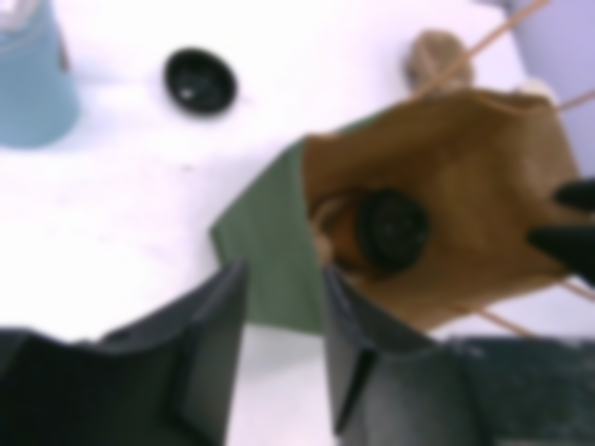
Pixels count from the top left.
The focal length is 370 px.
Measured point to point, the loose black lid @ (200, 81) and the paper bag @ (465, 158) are 330 millimetres apart.
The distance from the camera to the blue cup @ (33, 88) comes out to 308 millimetres.
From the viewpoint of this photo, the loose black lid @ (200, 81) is 464 millimetres away.
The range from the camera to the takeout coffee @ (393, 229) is 367 millimetres.
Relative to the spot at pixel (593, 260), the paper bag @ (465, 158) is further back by 121 millimetres.
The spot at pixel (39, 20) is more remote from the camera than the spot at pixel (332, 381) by 165 millimetres.
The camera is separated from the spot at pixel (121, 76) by 433 millimetres.
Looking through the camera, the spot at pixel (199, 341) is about 79 millimetres away.
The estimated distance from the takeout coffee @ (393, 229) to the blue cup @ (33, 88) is 349 millimetres.
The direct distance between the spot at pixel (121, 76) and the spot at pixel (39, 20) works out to 170 millimetres.
